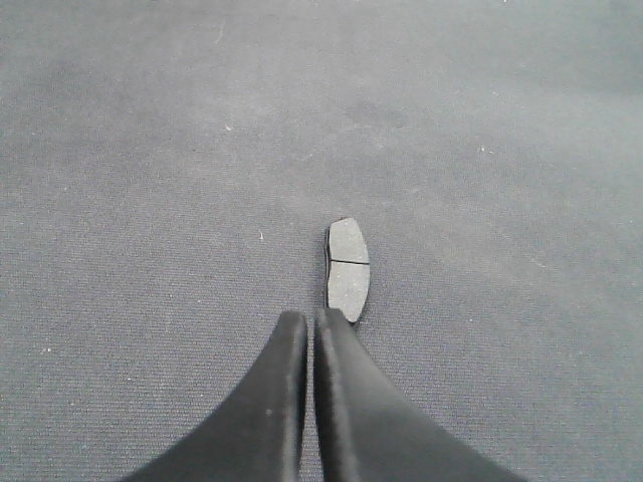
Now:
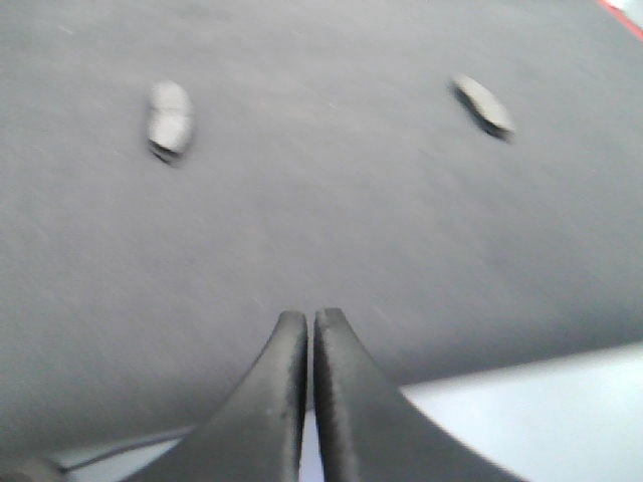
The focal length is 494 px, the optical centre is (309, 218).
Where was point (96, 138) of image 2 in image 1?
[261, 289]
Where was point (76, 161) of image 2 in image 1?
[239, 324]
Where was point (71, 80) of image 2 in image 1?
[234, 201]
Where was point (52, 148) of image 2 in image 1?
[212, 301]
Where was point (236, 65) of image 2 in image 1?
[415, 191]
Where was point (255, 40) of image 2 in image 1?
[434, 155]
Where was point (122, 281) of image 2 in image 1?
out of view
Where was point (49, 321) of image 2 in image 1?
out of view
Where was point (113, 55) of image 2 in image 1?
[278, 168]
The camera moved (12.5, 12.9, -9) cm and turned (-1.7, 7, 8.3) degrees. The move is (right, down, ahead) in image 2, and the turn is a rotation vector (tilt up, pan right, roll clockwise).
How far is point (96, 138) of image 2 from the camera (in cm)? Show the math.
Same point in image 1: (261, 289)
Lens distortion: small
Corrected for the turn = (261, 289) rotated by (1.7, -7, -8.3) degrees = (210, 286)
Shift in y = 286 - 138 = 148 px
Pixels from centre = 286 - 218 = 68 px
Depth = (focal length * move down - pixels from centre * move ahead) / shift = (494 * 12.9 - 68 * (-9)) / 148 = (6372.6 - (-612)) / 148 = 6984.6 / 148 = 47.2 cm
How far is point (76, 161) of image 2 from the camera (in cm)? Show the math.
Same point in image 1: (239, 324)
Lens distortion: small
Corrected for the turn = (239, 324) rotated by (1.7, -7, -8.3) degrees = (192, 325)
Shift in y = 325 - 161 = 164 px
Pixels from centre = 325 - 218 = 107 px
Depth = (focal length * move down - pixels from centre * move ahead) / shift = (494 * 12.9 - 107 * (-9)) / 164 = (6372.6 - (-963)) / 164 = 7335.6 / 164 = 44.7 cm
